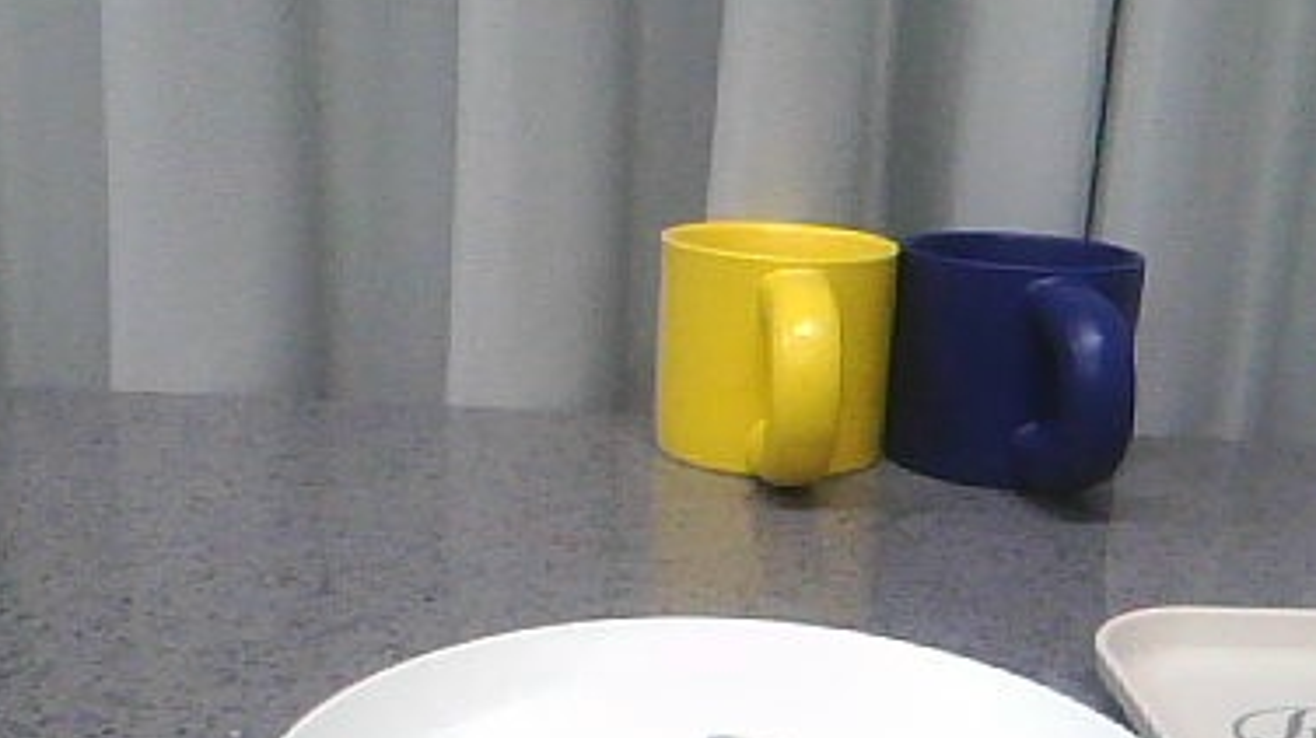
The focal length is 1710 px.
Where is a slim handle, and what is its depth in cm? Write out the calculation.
Pixel: (796, 445)
Opposite edges: (789, 485), (807, 269)
Apparent span = √((807 - 789)² + (485 - 269)²) = 217 px
True span ≈ 7.5 cm
Distance = focal length × true span / apparent span = 1710 × 7.5 / 217 = 59.1 cm
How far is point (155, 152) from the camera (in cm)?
67.1
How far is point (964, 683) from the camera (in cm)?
40.0
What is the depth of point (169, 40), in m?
0.659
